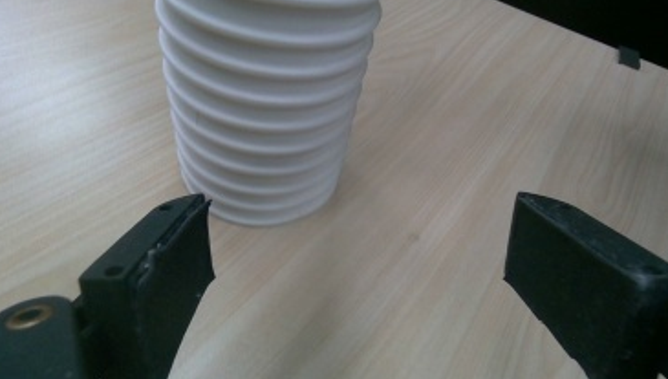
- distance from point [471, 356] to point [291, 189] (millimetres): 105
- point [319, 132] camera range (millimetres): 163
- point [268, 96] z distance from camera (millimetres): 140
